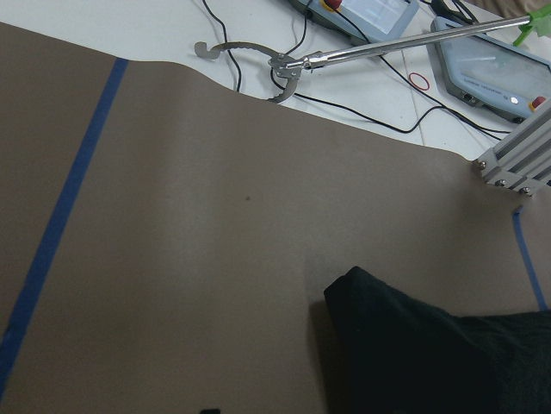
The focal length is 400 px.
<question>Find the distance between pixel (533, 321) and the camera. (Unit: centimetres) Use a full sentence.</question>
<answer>From where the picture was taken, pixel (533, 321) is about 33.7 centimetres away.</answer>
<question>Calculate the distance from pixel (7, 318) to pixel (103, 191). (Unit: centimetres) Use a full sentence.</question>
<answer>In the real scene, pixel (7, 318) and pixel (103, 191) are separated by 9.6 centimetres, point to point.</answer>
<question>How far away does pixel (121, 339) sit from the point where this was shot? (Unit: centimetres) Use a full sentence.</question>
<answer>Pixel (121, 339) has a depth from the camera of 23.0 centimetres.</answer>
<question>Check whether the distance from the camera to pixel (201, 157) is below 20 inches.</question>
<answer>Yep</answer>
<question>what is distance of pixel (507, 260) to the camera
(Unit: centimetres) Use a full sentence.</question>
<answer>The distance between the lens and pixel (507, 260) is 37.4 centimetres.</answer>
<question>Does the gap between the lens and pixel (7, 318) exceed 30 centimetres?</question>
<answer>Nope</answer>
